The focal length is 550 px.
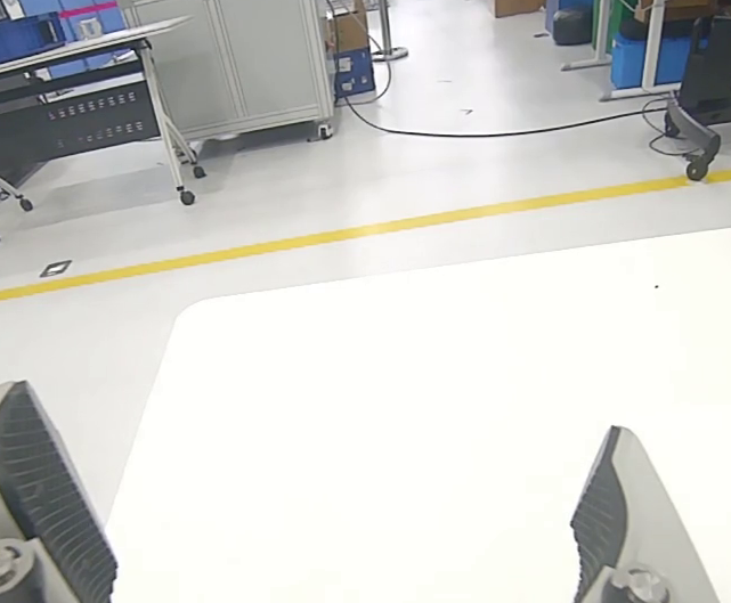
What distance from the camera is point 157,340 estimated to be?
1748 millimetres

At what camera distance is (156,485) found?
350mm

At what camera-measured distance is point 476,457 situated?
0.336 meters

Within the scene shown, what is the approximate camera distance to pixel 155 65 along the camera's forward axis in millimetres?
2833

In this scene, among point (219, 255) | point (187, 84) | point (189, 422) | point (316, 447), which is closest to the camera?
point (316, 447)

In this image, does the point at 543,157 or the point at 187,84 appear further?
the point at 187,84

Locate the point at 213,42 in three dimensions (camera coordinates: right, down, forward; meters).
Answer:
(-0.738, -1.243, 2.833)

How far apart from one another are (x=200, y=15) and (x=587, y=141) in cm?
187.8

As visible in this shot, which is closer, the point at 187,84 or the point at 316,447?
the point at 316,447

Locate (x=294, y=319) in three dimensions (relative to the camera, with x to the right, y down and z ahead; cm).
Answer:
(-6.1, 1.6, 47.9)

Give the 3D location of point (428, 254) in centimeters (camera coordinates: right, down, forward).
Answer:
(21.7, -15.8, 197.1)

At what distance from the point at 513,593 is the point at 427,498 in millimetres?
73

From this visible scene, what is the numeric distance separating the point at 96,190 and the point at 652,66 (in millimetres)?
2813

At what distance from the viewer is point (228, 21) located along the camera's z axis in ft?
9.171

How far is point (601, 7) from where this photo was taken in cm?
327.2

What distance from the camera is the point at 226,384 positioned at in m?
0.422

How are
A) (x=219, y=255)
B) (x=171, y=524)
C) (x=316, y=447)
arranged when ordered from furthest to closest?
1. (x=219, y=255)
2. (x=316, y=447)
3. (x=171, y=524)

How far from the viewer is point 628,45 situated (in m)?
2.914

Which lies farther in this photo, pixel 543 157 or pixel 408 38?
pixel 408 38

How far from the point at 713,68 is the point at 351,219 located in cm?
143.1

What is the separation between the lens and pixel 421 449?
345 mm

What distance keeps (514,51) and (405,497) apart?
13.332ft

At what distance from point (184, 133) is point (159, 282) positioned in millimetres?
1294
